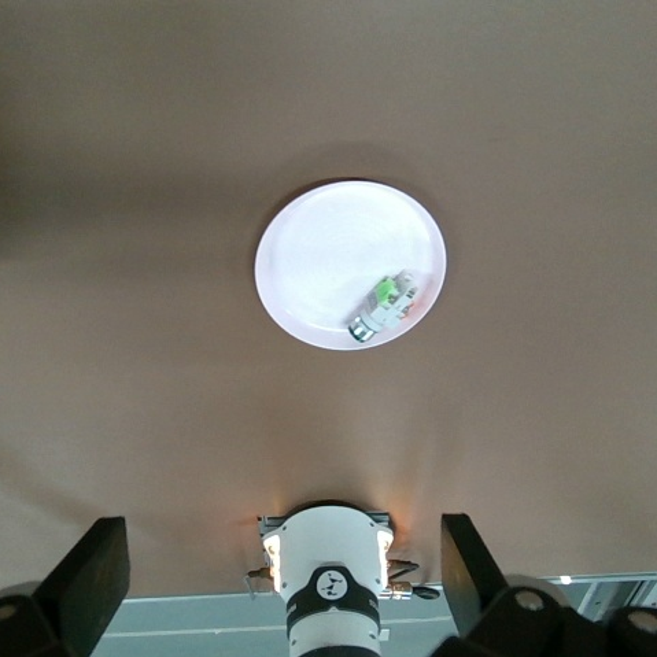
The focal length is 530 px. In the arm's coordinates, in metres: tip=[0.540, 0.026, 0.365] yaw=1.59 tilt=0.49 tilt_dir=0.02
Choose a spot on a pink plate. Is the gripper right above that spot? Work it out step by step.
Pink plate: at (325, 255)
Going straight down, the gripper lands at: (300, 162)
Error right in the image ≈ 0.022 m
Error up in the image ≈ -0.090 m
Image right, in the arm's axes = (cos(yaw), sin(yaw)) = (cos(1.59), sin(1.59)) = (-0.019, 1.000)
Image up, in the arm's axes = (-sin(yaw), cos(yaw)) = (-1.000, -0.019)
Move = error right × image right + error up × image up = 0.022 × (-0.019, 1.000) + (-0.090) × (-1.000, -0.019) = (0.090, 0.024) m
New position = tip + move = (0.540, 0.026) + (0.090, 0.024) = (0.630, 0.050) m
Length of the move = √(0.090² + 0.024²) = 0.093 m
Lined up (within 0.02 m)? 0.093 ≥ 0.02, so no
